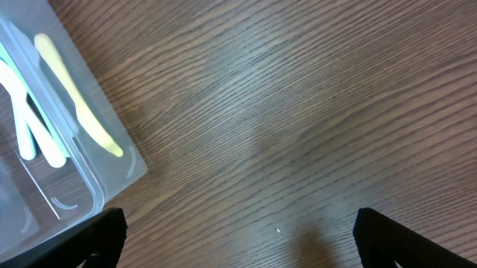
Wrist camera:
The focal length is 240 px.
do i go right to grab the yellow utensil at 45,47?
No.
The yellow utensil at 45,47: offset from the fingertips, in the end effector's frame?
Left: 9.2 inches, up: 1.8 inches, forward: 9.2 inches.
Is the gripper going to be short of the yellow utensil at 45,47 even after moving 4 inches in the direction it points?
Yes.
